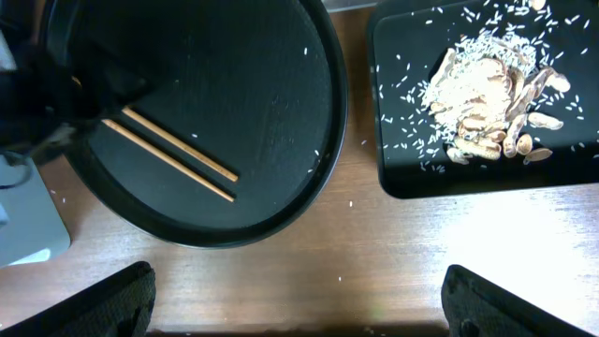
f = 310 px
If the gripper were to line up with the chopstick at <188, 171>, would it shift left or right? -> left
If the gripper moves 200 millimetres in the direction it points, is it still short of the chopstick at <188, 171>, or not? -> yes
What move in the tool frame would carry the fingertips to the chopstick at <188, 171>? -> 138 millimetres left, 91 millimetres down, 272 millimetres forward
